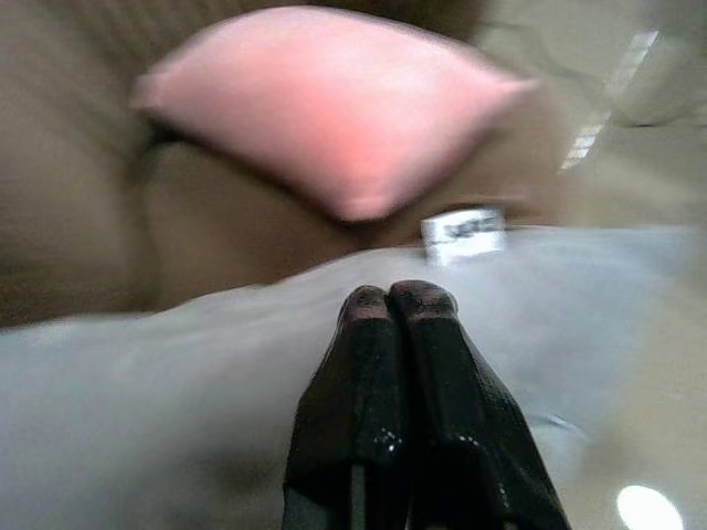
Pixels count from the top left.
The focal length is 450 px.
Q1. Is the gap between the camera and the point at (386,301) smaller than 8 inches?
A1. yes

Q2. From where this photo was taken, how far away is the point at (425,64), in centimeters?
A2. about 47.0 centimeters

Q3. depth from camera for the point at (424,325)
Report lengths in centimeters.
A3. about 7.4 centimeters

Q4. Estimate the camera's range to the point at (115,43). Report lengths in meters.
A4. about 0.552 meters

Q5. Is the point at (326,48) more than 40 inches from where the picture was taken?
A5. no

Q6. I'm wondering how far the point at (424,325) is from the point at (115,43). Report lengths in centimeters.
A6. about 63.4 centimeters

